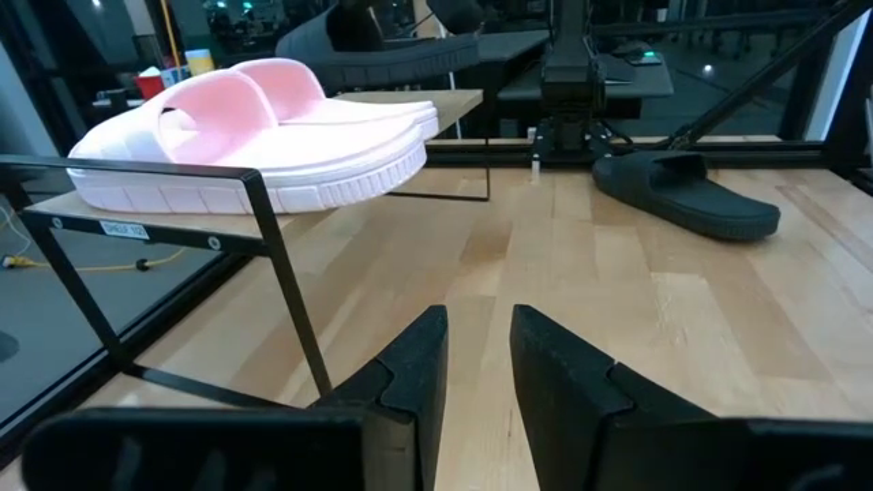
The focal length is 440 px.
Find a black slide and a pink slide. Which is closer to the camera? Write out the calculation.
Black slide: pixel (652, 179), depth ≈ 53.9 cm
Pink slide: pixel (332, 165), depth ≈ 22.2 cm
Compare the depths: 22.2 < 53.9
Answer: pink slide
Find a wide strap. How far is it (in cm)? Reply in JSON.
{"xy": [283, 77], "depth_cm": 35.7}
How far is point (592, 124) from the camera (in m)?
0.737
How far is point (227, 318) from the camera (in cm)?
41.8
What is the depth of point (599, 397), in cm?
6.2
